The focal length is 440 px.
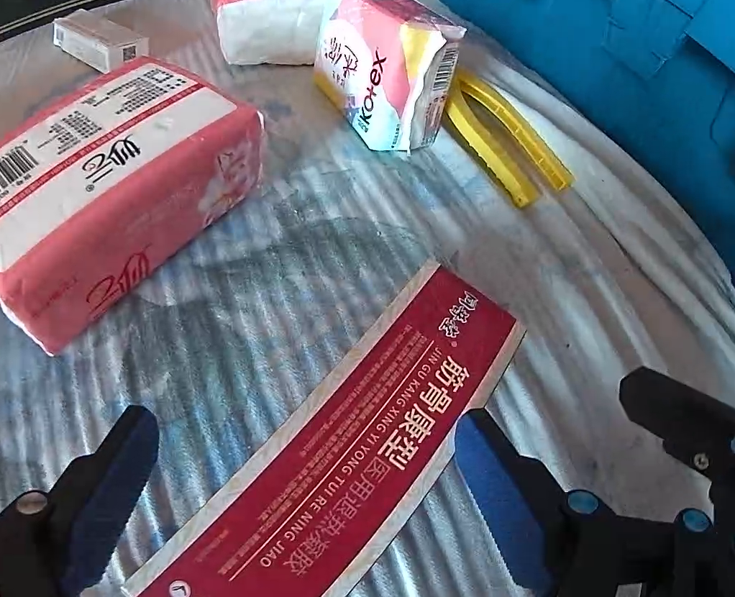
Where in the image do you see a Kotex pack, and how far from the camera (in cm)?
(387, 67), 19.1 cm

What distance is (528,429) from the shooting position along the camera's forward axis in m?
0.155

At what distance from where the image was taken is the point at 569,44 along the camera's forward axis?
0.272 m

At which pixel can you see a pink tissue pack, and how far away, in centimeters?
(103, 189), 12.1 centimeters

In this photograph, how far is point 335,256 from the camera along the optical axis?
184 millimetres

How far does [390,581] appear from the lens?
119 mm

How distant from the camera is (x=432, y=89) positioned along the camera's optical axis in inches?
8.00

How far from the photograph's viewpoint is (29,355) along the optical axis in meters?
0.134

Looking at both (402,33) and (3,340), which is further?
(402,33)

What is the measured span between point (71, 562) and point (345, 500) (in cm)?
7.1

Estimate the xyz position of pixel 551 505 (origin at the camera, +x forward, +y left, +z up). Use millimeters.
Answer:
(76, -38, -40)

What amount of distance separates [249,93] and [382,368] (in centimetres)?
20.0

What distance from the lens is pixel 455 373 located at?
135 mm

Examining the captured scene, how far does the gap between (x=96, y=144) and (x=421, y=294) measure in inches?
5.00

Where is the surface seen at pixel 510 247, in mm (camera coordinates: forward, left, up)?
(205, -69, 24)

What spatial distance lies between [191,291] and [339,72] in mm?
146

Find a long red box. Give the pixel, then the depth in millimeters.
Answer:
(333, 470), 113 millimeters

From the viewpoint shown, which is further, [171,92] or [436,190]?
[436,190]

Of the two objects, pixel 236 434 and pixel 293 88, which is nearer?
pixel 236 434

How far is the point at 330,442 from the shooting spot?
11.7 centimetres
